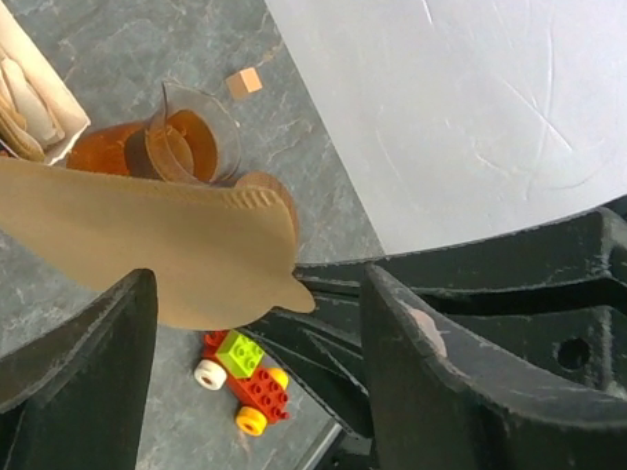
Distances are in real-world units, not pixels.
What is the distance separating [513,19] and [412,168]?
8.53 inches

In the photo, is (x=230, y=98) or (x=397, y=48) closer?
(x=230, y=98)

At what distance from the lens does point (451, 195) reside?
30.21 inches

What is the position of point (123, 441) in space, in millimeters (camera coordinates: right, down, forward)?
(-35, 38, 110)

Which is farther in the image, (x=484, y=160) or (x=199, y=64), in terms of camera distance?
(x=484, y=160)

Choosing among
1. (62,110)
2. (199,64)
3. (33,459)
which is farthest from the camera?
(199,64)

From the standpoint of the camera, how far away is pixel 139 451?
47.9 cm

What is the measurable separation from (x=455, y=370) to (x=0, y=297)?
1.351 ft

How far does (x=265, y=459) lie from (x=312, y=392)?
0.41m

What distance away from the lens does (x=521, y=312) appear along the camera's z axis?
159 millimetres

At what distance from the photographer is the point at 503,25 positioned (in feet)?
2.11

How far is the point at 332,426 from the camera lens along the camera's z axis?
0.66 m

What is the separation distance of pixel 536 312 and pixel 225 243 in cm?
8.1

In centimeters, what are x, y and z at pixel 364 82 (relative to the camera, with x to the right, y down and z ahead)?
(6.3, -19.3, 75.1)

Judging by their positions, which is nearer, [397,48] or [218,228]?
[218,228]

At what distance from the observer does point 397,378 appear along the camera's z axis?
10.8 cm

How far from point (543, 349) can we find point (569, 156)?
590 millimetres

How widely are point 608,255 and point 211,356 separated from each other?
1.393 feet

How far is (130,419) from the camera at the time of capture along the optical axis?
115mm

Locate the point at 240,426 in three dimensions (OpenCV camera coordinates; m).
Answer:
(-0.069, 0.177, 0.557)

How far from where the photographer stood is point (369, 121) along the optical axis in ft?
2.54

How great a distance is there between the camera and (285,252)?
15.3cm

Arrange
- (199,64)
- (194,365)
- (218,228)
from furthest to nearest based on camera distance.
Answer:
1. (199,64)
2. (194,365)
3. (218,228)
